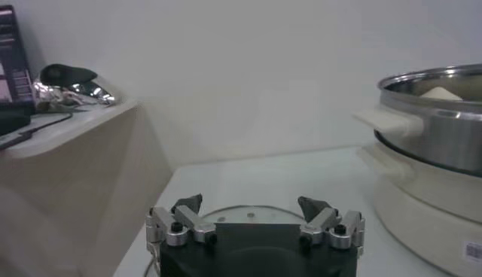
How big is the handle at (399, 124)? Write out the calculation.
Real size ~ 8.0 cm
Endpoints: (358, 112), (422, 131)
Apparent size = sqrt((422 - 358)**2 + (131 - 112)**2) = 67 px
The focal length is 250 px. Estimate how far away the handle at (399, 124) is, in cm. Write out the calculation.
Depth = focal length * real size / apparent size = 250 * 8.0 / 67 = 29.9 cm
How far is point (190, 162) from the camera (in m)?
0.713
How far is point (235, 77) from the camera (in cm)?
62.8
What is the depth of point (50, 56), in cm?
62.9
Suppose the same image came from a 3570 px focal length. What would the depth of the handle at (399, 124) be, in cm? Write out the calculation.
Depth = focal length * real size / apparent size = 3570 * 8.0 / 67 = 426.3 cm
